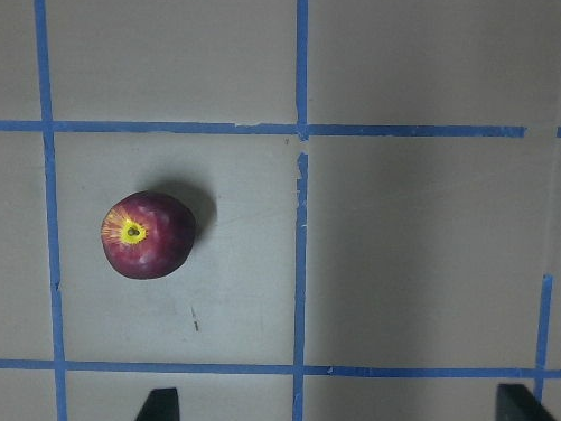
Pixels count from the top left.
In this image, the depth of the surface at [355, 398] is roughly 52 centimetres.
In this image, the depth of the surface at [195, 34] is roughly 48 centimetres.
In this image, the depth of the surface at [284, 137] is roughly 49 centimetres.
